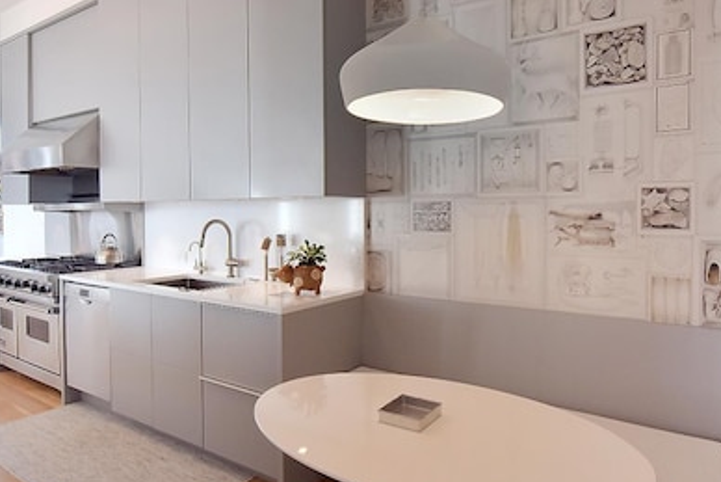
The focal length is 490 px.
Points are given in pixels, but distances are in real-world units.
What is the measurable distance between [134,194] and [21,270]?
46.8 inches

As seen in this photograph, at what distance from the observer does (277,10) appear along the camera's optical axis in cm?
252

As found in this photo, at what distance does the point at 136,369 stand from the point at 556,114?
8.86ft

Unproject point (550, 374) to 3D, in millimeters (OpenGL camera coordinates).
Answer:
(833, -574, -2079)

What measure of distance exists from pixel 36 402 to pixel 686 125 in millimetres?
4248

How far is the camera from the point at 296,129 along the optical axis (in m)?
2.49

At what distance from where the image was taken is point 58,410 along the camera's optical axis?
3464 millimetres

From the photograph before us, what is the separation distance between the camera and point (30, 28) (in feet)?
14.0

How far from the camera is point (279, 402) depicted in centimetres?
161

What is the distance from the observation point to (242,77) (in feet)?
8.89

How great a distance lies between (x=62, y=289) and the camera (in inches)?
139

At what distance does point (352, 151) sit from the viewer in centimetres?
256

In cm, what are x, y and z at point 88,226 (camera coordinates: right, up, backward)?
(-236, 15, -449)

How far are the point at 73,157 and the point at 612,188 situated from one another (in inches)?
139

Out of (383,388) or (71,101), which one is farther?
(71,101)

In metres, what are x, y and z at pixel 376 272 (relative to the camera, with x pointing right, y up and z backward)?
(0.10, -0.17, -2.71)

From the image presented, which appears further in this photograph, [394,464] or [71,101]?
[71,101]

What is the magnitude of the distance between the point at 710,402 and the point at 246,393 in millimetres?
1977

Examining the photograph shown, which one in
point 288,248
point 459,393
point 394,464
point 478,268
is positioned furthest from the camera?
point 288,248

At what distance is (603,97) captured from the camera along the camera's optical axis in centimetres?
194

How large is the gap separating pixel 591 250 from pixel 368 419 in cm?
121

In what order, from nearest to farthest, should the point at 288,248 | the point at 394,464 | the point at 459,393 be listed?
1. the point at 394,464
2. the point at 459,393
3. the point at 288,248

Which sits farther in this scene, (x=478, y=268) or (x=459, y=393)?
(x=478, y=268)
